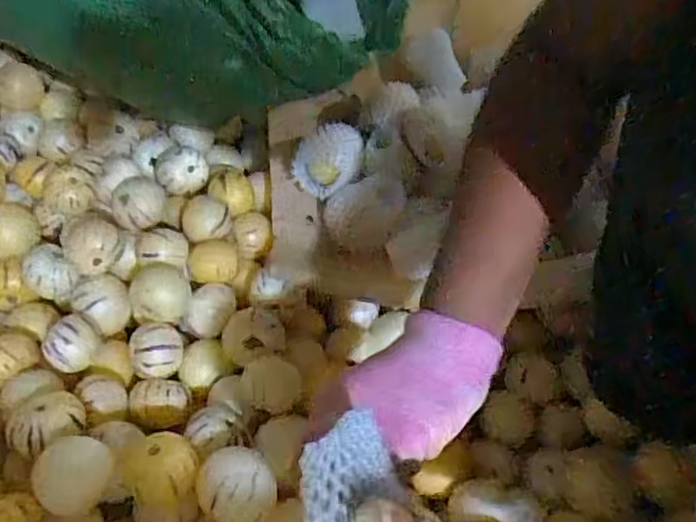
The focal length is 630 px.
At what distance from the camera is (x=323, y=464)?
0.277 meters

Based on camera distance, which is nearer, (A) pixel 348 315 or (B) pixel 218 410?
(B) pixel 218 410

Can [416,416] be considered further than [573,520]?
No

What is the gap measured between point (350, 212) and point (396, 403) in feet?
0.951

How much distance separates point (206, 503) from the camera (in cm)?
41.3

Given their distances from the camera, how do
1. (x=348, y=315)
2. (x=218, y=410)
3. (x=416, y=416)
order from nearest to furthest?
(x=416, y=416)
(x=218, y=410)
(x=348, y=315)

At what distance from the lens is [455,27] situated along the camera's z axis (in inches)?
25.85

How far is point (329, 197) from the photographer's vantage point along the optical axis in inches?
23.69

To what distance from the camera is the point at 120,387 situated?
1.661 ft

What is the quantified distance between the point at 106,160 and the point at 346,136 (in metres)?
0.248

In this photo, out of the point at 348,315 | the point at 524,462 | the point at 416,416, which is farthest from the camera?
the point at 348,315

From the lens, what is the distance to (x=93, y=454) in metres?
0.421

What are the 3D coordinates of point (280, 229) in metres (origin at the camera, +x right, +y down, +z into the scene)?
(-0.065, -0.030, 0.596)

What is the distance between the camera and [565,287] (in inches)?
22.50

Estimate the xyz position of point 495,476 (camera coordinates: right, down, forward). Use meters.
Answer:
(0.121, 0.176, 0.530)

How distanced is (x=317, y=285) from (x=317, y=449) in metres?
0.277

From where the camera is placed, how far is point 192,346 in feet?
1.789

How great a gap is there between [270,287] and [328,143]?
0.487ft

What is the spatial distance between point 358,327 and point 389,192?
5.21 inches

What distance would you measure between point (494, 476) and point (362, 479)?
287 millimetres

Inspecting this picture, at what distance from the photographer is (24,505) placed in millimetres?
398

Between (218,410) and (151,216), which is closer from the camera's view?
(218,410)

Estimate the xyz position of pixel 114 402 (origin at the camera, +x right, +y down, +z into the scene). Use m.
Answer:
(-0.184, 0.111, 0.495)
